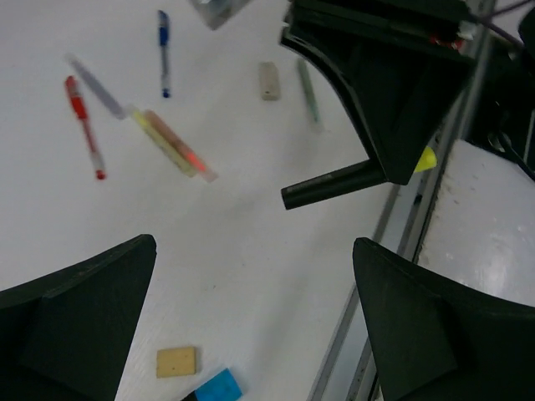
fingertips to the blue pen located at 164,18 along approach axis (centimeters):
40
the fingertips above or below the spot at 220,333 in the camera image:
above
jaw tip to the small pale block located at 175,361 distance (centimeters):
19
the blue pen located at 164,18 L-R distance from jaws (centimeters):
13 to the left
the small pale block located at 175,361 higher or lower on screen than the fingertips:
lower
